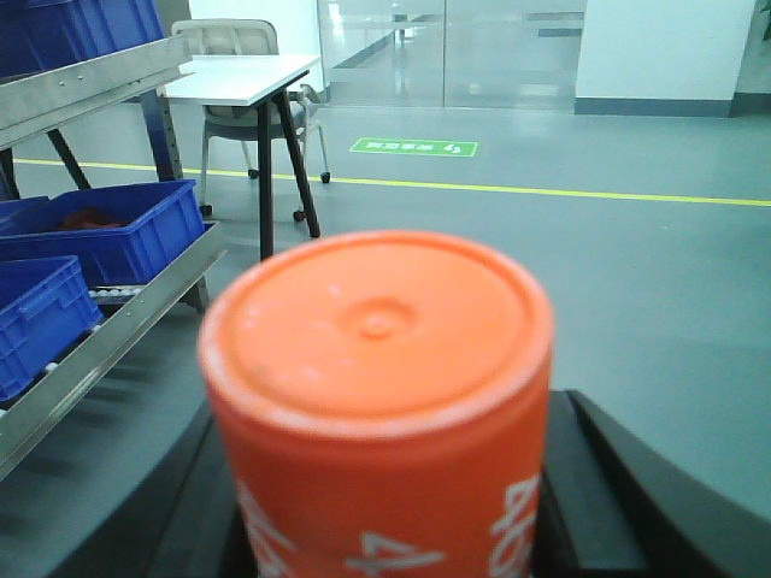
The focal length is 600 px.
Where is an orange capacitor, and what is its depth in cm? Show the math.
Position in the image: (381, 397)
Endpoints: (211, 404), (547, 404)
Span in the image = 547 - 211 = 336 px
Actual span ≈ 4.2 cm
Depth = focal length · actual span / span in the image = 600 · 4.2 / 336 = 7.5 cm
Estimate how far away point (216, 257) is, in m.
1.847
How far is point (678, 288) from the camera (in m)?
2.094
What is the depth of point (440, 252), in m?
0.090
